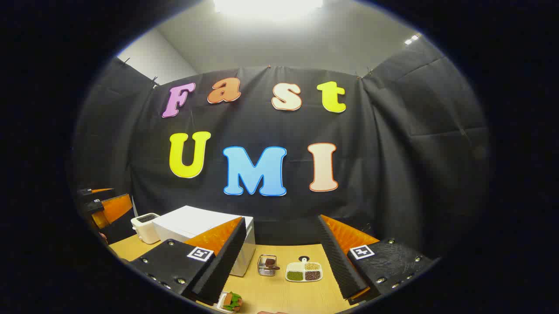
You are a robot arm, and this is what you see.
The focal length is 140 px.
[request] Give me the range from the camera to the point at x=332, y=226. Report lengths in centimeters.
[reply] about 11 centimeters
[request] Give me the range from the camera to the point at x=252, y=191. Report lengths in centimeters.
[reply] about 68 centimeters
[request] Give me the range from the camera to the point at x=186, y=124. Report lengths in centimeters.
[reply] about 68 centimeters
